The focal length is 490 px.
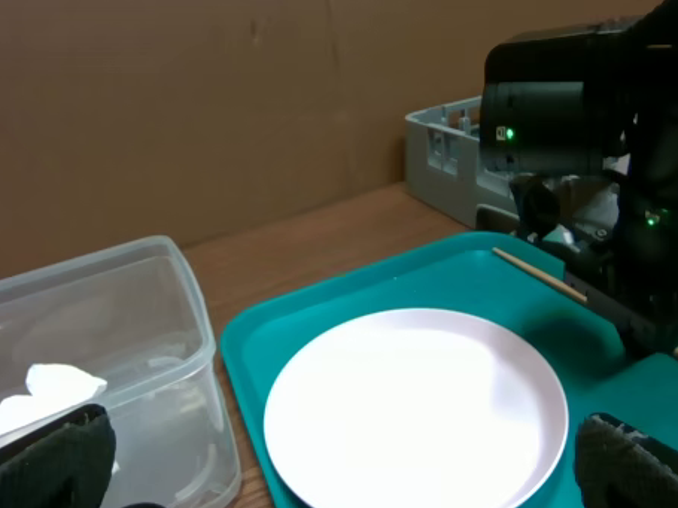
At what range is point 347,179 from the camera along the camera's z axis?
66.7 centimetres

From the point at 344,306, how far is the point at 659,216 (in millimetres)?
266

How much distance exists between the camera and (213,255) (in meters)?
0.580

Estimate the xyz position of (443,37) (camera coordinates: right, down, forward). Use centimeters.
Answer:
(14.0, -28.9, 64.8)

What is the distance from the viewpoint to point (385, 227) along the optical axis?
580 mm

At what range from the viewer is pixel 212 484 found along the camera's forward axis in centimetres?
26.9

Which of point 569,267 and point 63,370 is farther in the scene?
point 63,370

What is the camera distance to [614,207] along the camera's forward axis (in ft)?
1.025

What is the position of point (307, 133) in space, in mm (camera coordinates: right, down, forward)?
(-39, -154, 620)

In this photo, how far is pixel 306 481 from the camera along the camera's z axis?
0.887ft

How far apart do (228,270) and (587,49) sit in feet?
1.360

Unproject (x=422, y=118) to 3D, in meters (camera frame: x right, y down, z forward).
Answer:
(0.109, -0.177, 0.633)

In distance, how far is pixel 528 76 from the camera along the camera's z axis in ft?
0.765

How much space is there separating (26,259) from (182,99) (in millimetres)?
251

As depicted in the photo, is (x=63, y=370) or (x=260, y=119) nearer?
(x=63, y=370)

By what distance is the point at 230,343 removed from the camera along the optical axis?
400 mm

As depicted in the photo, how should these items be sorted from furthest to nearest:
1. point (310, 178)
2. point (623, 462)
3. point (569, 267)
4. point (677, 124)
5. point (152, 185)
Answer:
1. point (310, 178)
2. point (152, 185)
3. point (569, 267)
4. point (677, 124)
5. point (623, 462)

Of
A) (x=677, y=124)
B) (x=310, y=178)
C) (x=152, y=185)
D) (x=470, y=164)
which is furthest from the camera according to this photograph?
(x=310, y=178)

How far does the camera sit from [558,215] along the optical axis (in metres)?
0.314

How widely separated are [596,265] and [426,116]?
0.412 m

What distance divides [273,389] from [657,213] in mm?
245

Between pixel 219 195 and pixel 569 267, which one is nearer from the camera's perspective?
pixel 569 267

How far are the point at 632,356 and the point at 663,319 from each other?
108mm
